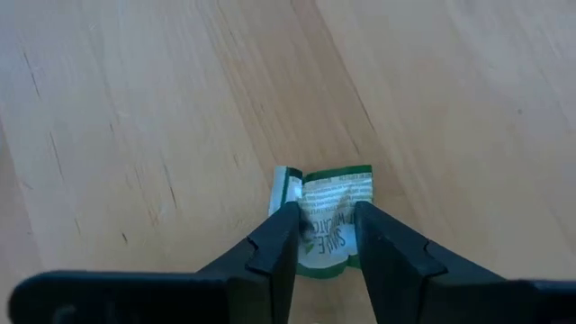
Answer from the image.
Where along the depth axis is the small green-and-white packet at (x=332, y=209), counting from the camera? 0.093 m.
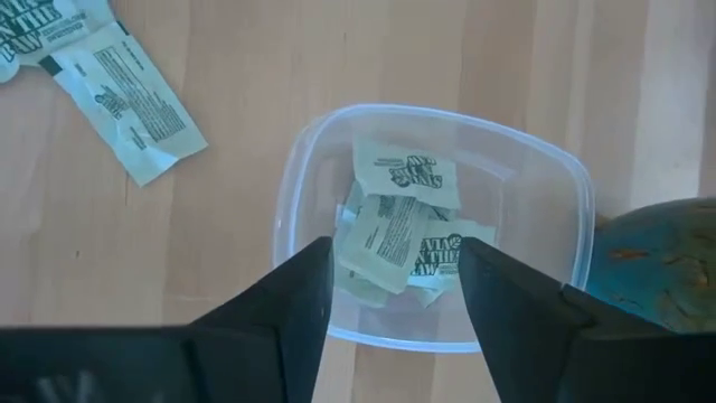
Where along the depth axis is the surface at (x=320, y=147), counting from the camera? 0.180 m.
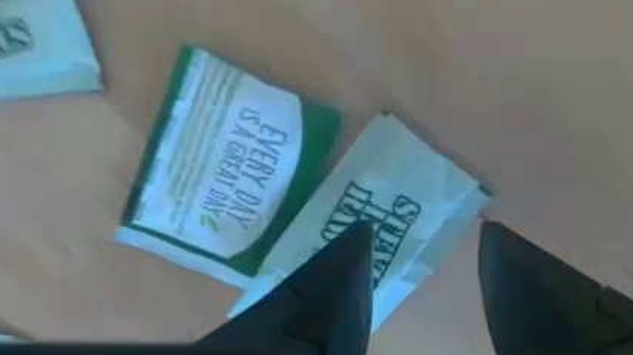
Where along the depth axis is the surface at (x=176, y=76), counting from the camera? 0.121 m.
